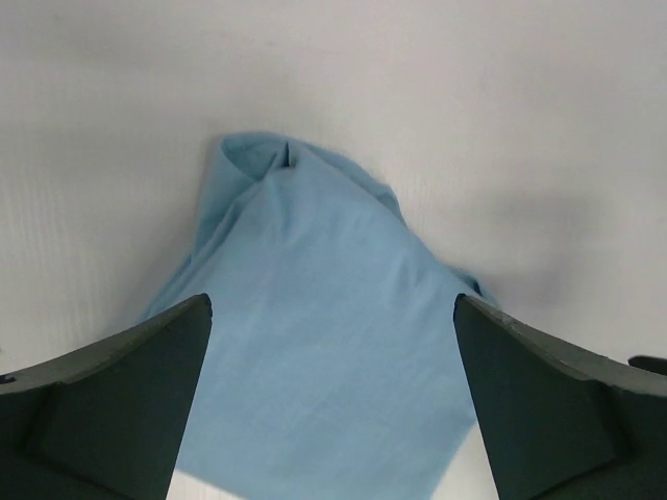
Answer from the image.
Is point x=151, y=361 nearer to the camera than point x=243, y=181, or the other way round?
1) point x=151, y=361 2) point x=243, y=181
1
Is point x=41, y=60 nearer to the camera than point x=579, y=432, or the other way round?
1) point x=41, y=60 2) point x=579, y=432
2
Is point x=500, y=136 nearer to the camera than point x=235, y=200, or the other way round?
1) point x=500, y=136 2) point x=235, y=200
2
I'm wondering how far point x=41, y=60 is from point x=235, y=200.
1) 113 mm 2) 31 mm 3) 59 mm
1
